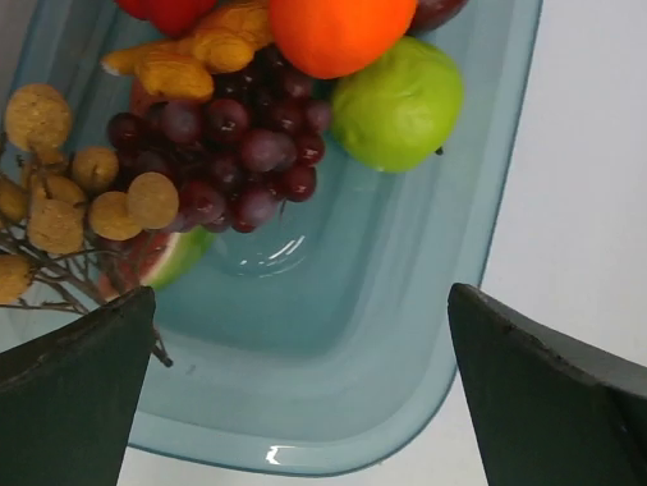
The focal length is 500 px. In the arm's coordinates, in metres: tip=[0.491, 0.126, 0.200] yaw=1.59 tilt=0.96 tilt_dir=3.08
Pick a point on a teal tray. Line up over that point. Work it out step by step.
Teal tray: pixel (316, 374)
Where the gripper would land: (270, 278)
Offset right in the picture ≈ 0.029 m
Offset up in the picture ≈ -0.062 m
Picture right, in the arm's axes = (cos(yaw), sin(yaw)) = (cos(1.59), sin(1.59)) = (-0.019, 1.000)
Picture up, in the arm's axes = (-sin(yaw), cos(yaw)) = (-1.000, -0.019)
Move = offset right × picture right + offset up × picture up = 0.029 × (-0.019, 1.000) + (-0.062) × (-1.000, -0.019) = (0.061, 0.030) m
Target = tip + move = (0.491, 0.126) + (0.061, 0.030) = (0.552, 0.156) m
Length of the move = √(0.061² + 0.030²) = 0.068 m
Lined up before the move (within 0.02 m)? 0.068 ≥ 0.02, so no
